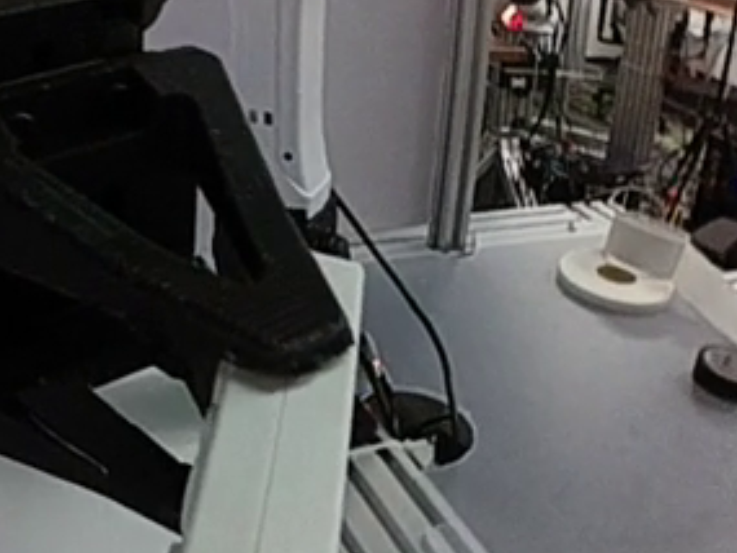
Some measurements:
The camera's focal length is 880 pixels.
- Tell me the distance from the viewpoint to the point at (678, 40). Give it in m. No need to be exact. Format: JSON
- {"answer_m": 3.11}
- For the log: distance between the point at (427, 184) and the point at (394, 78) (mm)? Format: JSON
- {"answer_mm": 122}
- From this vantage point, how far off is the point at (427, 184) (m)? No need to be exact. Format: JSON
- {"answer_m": 0.90}
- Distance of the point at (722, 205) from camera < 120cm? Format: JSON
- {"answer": false}
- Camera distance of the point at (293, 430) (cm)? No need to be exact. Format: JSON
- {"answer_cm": 12}
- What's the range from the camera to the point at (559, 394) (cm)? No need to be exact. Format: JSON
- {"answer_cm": 69}
